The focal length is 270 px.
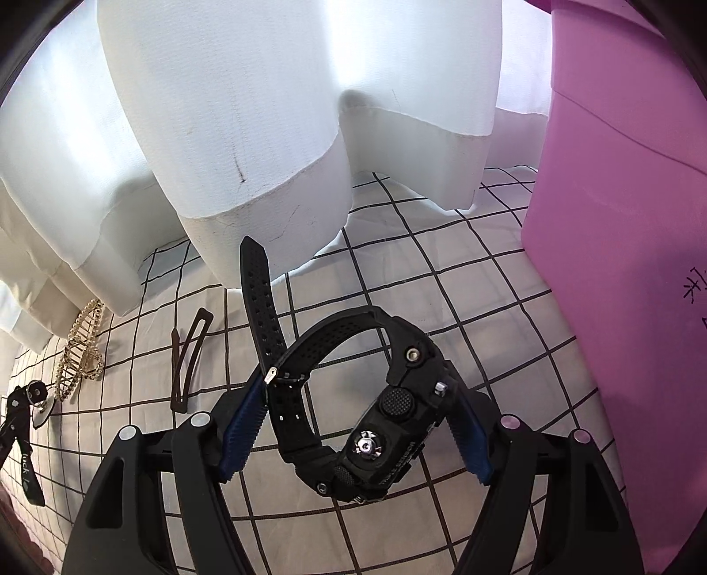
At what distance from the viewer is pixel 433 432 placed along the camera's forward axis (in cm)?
12.1

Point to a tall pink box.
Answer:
(628, 247)

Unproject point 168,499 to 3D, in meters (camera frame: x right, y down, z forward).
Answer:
(-0.113, 0.119, 0.101)

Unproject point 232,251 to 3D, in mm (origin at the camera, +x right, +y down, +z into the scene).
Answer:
(-72, -29, 146)

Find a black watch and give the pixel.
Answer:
[354, 414]

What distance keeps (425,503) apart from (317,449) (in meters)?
0.061

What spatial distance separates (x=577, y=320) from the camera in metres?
0.130

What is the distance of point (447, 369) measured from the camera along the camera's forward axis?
8.8 cm

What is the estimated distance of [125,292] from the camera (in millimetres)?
171

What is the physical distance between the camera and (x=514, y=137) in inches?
8.04

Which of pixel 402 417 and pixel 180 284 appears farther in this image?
pixel 180 284

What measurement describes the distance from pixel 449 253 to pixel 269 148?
0.132 meters

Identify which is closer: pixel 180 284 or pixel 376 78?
pixel 376 78

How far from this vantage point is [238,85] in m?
0.077

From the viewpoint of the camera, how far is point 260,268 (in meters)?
0.128

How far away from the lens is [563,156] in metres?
0.098

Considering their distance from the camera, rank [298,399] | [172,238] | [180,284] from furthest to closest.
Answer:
1. [172,238]
2. [180,284]
3. [298,399]

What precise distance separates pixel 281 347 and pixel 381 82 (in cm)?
19.4

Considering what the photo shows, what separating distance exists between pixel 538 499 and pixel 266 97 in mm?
233
